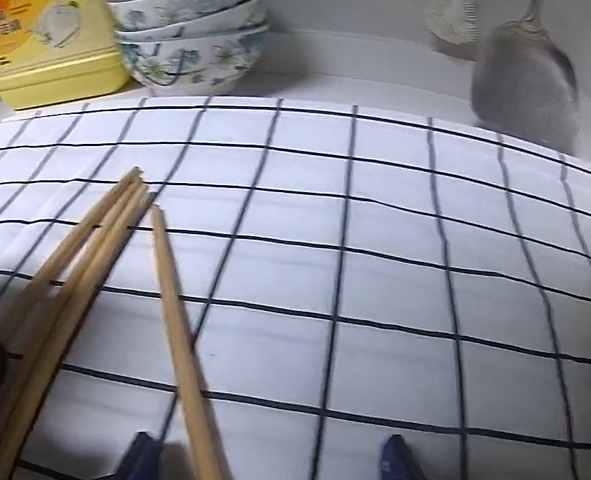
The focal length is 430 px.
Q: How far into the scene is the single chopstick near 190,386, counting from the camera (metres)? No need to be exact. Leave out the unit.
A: 0.13
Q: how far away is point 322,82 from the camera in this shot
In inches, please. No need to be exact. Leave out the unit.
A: 14
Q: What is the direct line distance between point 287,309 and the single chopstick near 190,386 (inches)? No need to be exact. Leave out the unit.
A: 2
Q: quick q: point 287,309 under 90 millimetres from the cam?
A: No.
